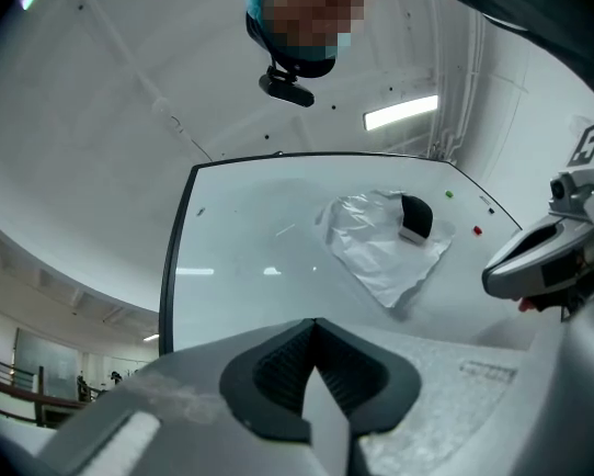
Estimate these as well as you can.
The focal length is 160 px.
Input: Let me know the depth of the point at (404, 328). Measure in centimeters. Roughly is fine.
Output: 18 centimetres.
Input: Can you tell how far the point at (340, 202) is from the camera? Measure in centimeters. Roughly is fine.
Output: 29 centimetres.
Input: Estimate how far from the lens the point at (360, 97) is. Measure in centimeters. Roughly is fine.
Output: 187 centimetres.
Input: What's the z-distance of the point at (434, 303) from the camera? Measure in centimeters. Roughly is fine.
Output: 20 centimetres.
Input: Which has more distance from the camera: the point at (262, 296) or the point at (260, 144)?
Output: The point at (260, 144).
